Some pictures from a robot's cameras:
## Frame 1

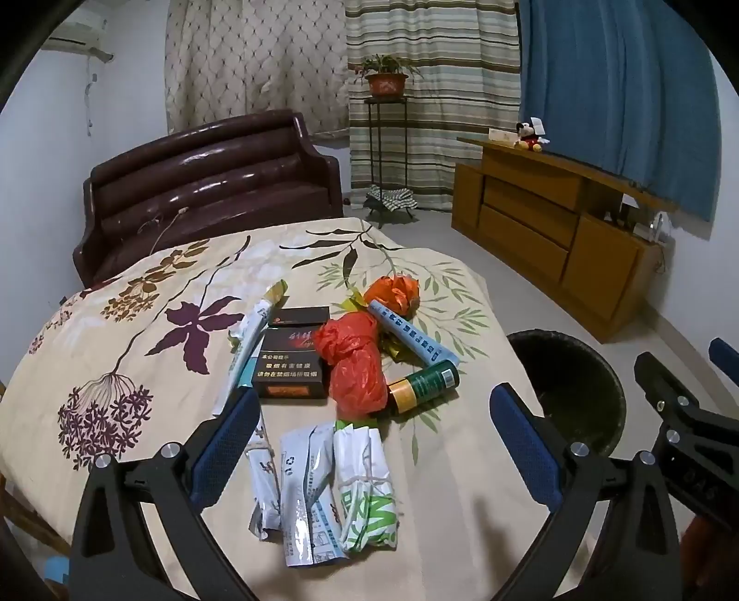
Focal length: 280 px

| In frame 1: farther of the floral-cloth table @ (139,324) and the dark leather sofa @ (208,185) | the dark leather sofa |
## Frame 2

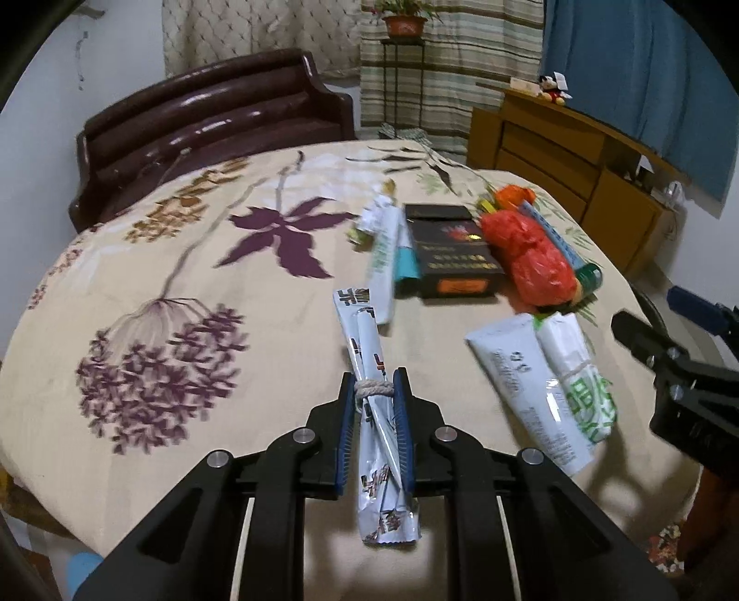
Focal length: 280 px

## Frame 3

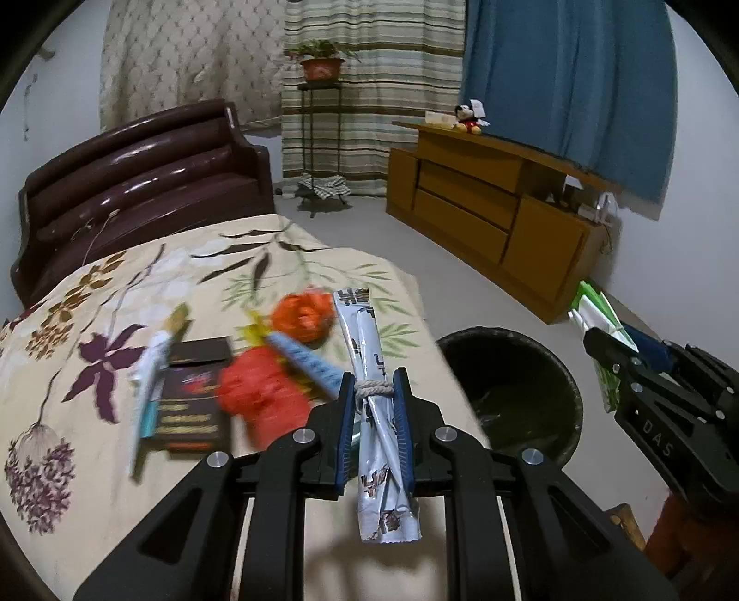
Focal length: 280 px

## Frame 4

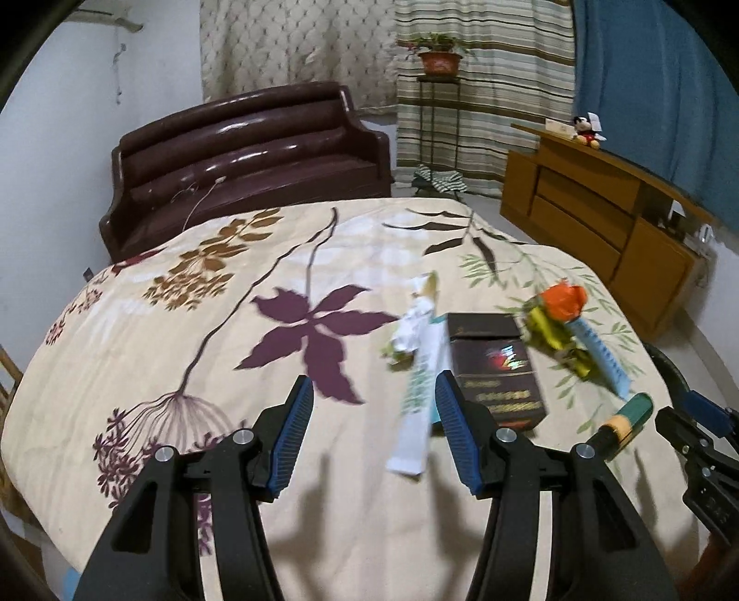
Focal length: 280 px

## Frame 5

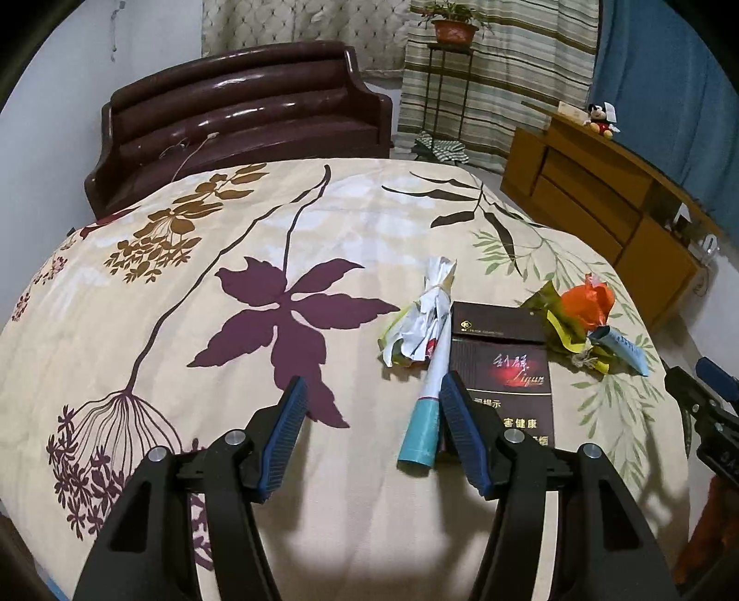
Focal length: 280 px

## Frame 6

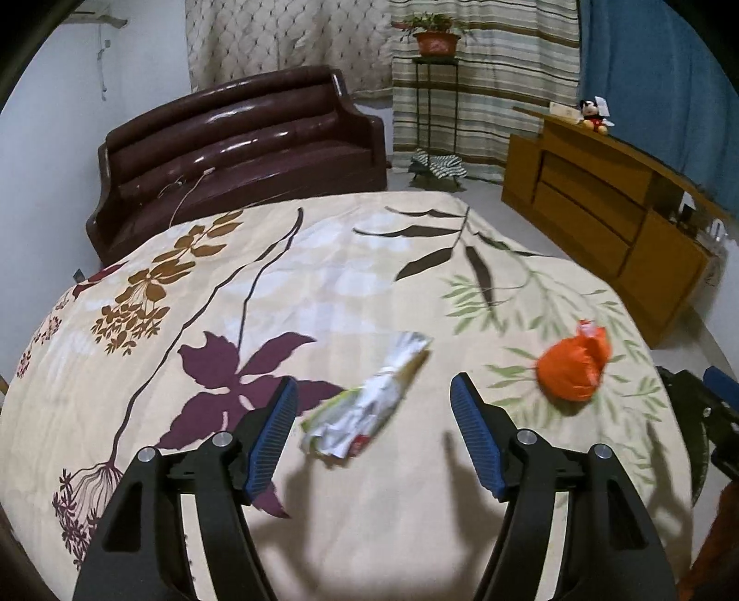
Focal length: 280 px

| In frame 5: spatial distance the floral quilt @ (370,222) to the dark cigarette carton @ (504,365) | 16.6 cm |
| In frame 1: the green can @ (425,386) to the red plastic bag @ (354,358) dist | 5.3 cm |
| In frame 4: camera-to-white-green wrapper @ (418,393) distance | 16.0 cm |
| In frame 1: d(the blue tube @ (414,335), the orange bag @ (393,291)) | 6.3 cm |
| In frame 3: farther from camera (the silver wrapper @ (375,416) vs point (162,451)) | point (162,451) |
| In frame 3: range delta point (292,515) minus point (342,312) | -8.6 cm |
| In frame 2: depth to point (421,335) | 16.3 cm |
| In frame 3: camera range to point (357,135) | 185.9 cm |
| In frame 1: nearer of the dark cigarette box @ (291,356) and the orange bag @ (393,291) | the dark cigarette box |
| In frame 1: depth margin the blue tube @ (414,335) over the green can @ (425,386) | 3.7 cm |
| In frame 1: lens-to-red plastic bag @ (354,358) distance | 18.4 cm |
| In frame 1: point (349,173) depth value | 230.3 cm |
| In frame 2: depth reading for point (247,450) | 11.5 cm |
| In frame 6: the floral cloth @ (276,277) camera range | 23.8 cm |
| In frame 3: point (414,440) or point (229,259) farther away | point (229,259) |
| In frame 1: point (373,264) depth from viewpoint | 36.5 cm |
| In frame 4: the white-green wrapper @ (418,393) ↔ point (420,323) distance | 5.5 cm |
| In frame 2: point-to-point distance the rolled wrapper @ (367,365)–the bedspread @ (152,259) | 25.2 cm |
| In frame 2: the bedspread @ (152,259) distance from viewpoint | 21.7 cm |
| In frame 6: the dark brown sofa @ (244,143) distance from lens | 149.6 cm |
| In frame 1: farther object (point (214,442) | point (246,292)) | point (246,292) |
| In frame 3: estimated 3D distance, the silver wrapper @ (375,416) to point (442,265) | 143.9 cm |
